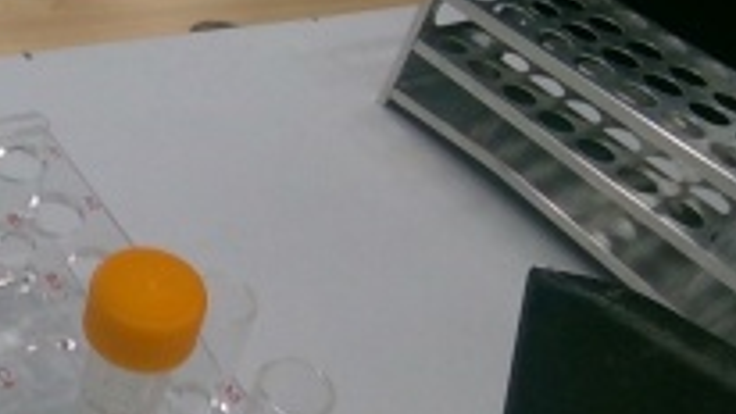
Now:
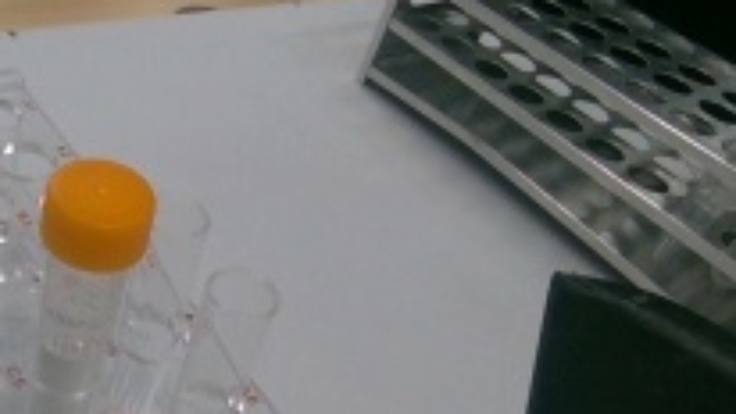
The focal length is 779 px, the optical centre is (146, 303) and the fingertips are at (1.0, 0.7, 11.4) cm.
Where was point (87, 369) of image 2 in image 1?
out of view
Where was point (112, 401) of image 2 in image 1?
out of view
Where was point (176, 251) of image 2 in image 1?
[223, 334]
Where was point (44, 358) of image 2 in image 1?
out of view
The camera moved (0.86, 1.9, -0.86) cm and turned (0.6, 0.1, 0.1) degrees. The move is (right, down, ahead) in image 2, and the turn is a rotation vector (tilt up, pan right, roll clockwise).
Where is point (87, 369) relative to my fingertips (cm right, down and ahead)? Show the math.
Match in image 1: out of view, so can't triangulate
Depth ≈ 17.5 cm
Right of the camera = (x − centre x) × depth / focal length = (87 − 146) × 17.5 / 779 = -1.3 cm
Down from the camera = (y − centre y) × depth / focal length = (369 − 303) × 17.5 / 779 = 1.5 cm
Offset = (right, down, depth) − fingertips = (-1.3, 1.5, 17.5) − (1.0, 0.7, 11.4) = (-2.3, 0.8, 6.1) cm
Would the fingertips close on that exact spot? no
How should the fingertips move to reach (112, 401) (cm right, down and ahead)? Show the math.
Match in image 1: out of view, so can't triangulate
Depth ≈ 17.6 cm
Right of the camera = (x − centre x) × depth / focal length = (112 − 146) × 17.6 / 779 = -0.8 cm
Down from the camera = (y − centre y) × depth / focal length = (401 − 303) × 17.6 / 779 = 2.2 cm
Offset = (right, down, depth) − fingertips = (-0.8, 2.2, 17.6) − (1.0, 0.7, 11.4) = (-1.8, 1.5, 6.2) cm
Would the fingertips close on that exact spot? no
